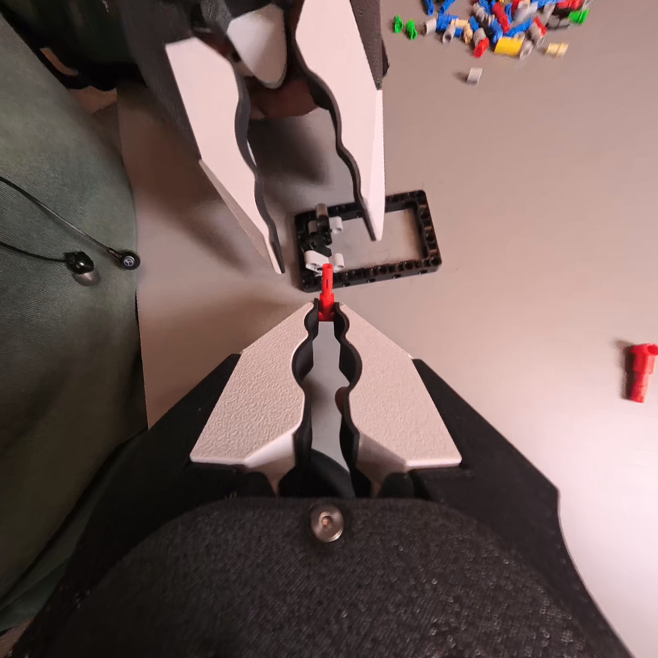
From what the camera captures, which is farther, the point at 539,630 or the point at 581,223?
the point at 581,223

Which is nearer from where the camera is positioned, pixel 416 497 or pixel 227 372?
pixel 416 497

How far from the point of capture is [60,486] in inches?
6.24

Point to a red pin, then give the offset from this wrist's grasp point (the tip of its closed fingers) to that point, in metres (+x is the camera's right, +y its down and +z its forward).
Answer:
(327, 284), offset (-0.001, -0.006, -0.024)

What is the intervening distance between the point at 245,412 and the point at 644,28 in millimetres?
359

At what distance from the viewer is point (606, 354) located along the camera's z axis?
153 mm

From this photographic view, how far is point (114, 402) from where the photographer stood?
0.178 metres

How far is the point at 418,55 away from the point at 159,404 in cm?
32.0

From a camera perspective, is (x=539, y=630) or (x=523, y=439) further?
(x=523, y=439)

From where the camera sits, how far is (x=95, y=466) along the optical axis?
17.2 cm

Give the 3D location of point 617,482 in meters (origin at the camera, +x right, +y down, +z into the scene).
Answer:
(0.145, 0.077, 0.139)

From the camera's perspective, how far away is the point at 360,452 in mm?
72

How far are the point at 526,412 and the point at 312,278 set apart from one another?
5.75 inches

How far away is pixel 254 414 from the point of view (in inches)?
2.93

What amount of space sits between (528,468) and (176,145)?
301mm

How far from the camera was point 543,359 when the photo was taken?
156mm

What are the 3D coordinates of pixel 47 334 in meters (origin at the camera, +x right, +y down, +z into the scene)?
(-0.155, 0.003, 0.152)

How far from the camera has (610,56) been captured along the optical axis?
0.193m
